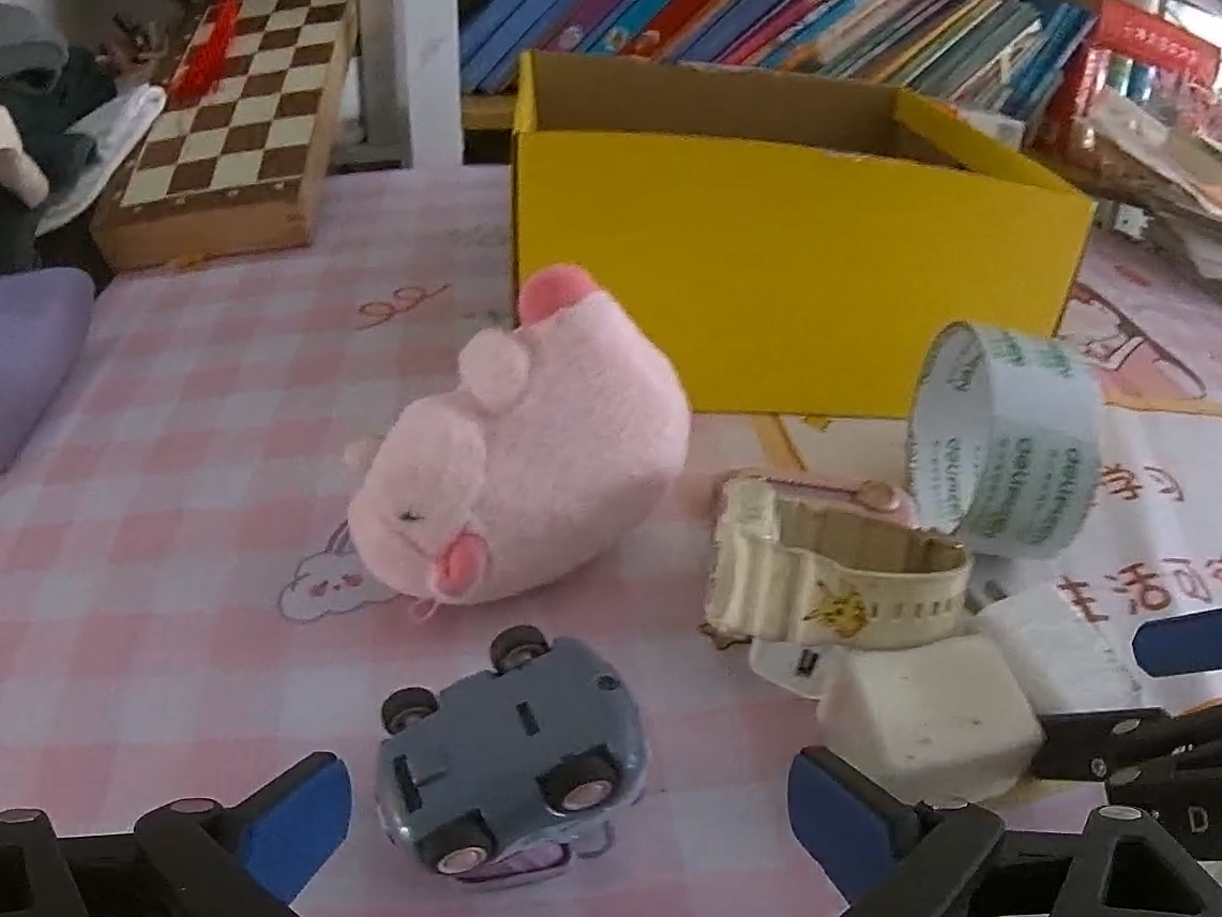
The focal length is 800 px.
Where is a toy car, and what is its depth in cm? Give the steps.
Position in the image: (531, 749)
Endpoints: (383, 824), (626, 688)
Size in pixels = √((626 − 383)² + (824 − 688)²) = 278 px
Actual size ≈ 6.0 cm
Depth = focal length × actual size / size in pixels = 800 × 6.0 / 278 = 17.3 cm
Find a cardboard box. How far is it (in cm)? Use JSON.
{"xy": [794, 231], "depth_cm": 26.6}
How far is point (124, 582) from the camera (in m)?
0.251
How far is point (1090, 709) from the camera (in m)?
0.192
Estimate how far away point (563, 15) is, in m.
0.561
